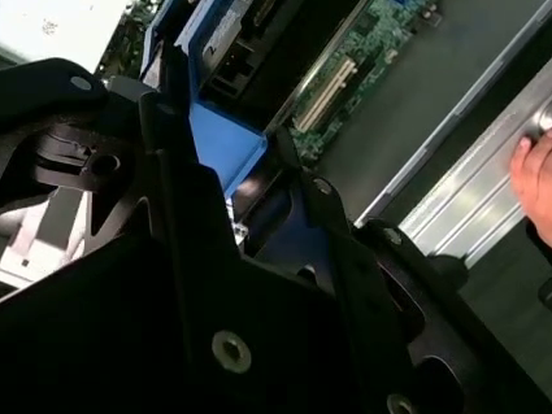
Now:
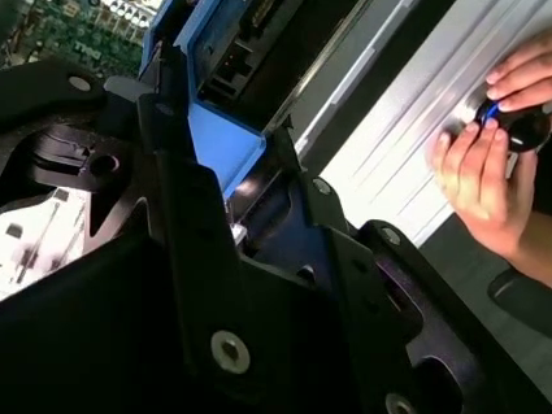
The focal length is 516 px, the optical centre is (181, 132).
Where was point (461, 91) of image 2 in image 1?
[541, 98]
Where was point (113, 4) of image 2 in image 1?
hidden
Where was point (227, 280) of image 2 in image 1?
on the gripper
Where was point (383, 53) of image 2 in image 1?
[511, 66]
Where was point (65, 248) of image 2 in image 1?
hidden
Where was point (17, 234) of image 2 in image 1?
hidden
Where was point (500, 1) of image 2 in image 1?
out of view
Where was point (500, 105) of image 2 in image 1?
out of view
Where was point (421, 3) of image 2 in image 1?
out of view
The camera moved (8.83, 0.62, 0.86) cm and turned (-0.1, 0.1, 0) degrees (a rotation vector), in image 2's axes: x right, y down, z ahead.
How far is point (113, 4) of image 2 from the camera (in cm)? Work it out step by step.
Match in image 1: hidden, so can't triangulate
Depth by eye ~ 46.7 cm
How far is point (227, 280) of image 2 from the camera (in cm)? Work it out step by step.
Match in image 1: it moves with the camera, so can't triangulate
Depth by eye ~ 7.7 cm
